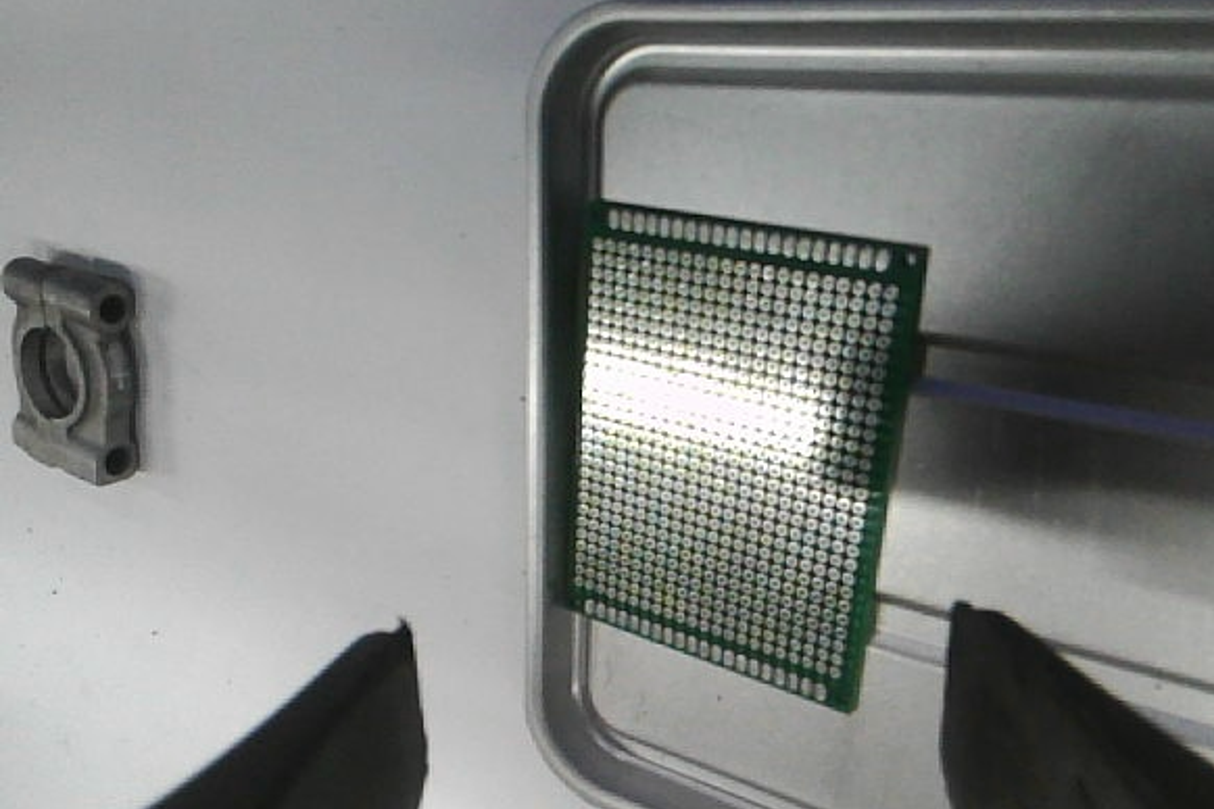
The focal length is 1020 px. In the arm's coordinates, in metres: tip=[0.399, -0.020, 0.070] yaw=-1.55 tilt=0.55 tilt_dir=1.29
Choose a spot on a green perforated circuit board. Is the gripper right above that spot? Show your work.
Green perforated circuit board: pixel (754, 349)
Going straight down, the gripper lands at: (869, 547)
Error right in the picture ≈ -0.019 m
Error up in the picture ≈ 0.032 m
Picture right, in the arm's axes = (cos(yaw), sin(yaw)) = (cos(-1.55), sin(-1.55)) = (0.021, -1.000)
Picture up, in the arm's axes = (-sin(yaw), cos(yaw)) = (1.000, 0.021)
Move = error right · picture right + error up · picture up = -0.019 · (0.021, -1.000) + 0.032 · (1.000, 0.021) = (0.032, 0.020) m
Goal = tip + move = (0.399, -0.020) + (0.032, 0.020) = (0.431, 0.000) m
Distance to move = √(0.032² + 0.020²) = 0.038 m
Lined up (within 0.02 m)? 0.038 ≥ 0.02, so no
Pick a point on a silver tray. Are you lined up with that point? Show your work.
Silver tray: pixel (1110, 163)
Going straight down, the gripper lands at: (869, 547)
Error right in the picture ≈ 0.033 m
Error up in the picture ≈ 0.059 m
Picture right, in the arm's axes = (cos(yaw), sin(yaw)) = (cos(-1.55), sin(-1.55)) = (0.021, -1.000)
Picture up, in the arm's axes = (-sin(yaw), cos(yaw)) = (1.000, 0.021)
Move = error right · picture right + error up · picture up = 0.033 · (0.021, -1.000) + 0.059 · (1.000, 0.021) = (0.060, -0.032) m
Goal = tip + move = (0.399, -0.020) + (0.060, -0.032) = (0.459, -0.052) m
Distance to move = √(0.060² + (-0.032)²) = 0.068 m
Lined up (within 0.02 m)? 0.068 ≥ 0.02, so no
